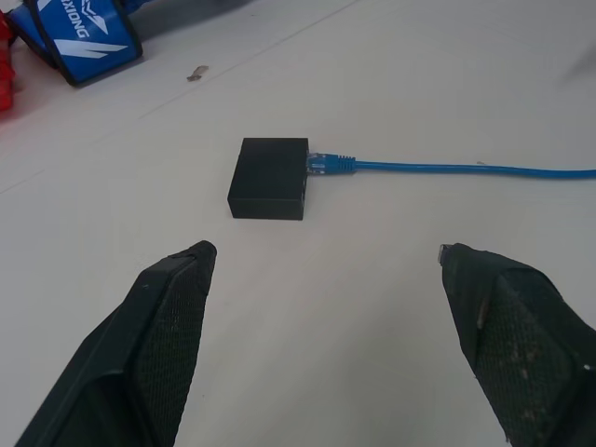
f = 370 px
[request] Is it more than 40 cm from the camera to the small black box at (269, 177)?
[reply] No
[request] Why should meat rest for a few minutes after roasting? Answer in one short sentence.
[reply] Resting helps the meat hold on to its juices when it is cut.
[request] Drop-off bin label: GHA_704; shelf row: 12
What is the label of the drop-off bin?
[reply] The drop-off bin's label is GHA_704.
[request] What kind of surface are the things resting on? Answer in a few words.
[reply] A plain, pale, flat surface
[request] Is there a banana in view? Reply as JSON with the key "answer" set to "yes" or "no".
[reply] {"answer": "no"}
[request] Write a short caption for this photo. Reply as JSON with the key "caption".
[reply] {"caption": "A robot gripper's view of a small black box with a blue cable plugged into it"}
